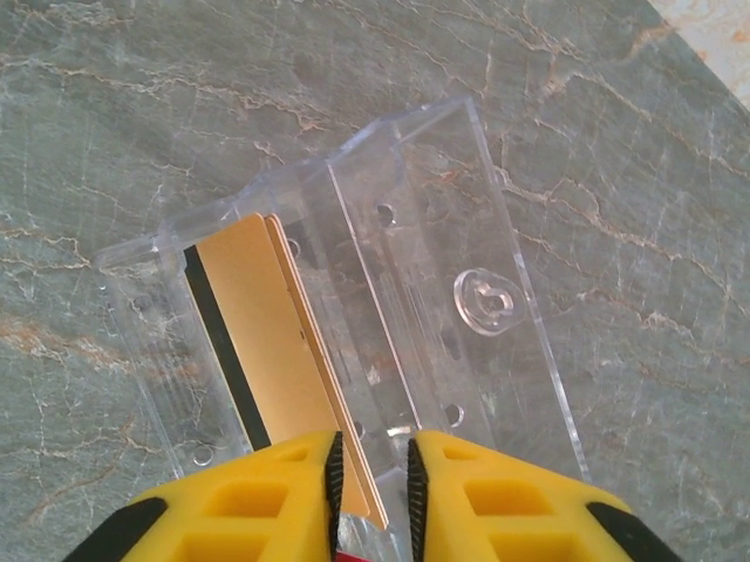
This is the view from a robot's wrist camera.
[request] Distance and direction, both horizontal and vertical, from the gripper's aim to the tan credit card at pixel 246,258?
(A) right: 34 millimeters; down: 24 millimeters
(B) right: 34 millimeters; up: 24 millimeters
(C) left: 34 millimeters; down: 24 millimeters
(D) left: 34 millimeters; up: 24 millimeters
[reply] (D)
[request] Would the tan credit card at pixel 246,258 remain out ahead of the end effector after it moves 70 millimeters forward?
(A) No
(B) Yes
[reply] (A)
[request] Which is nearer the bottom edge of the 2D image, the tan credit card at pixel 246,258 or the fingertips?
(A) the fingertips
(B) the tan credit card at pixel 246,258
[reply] (A)
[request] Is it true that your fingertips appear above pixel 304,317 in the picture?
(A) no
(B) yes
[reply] (A)
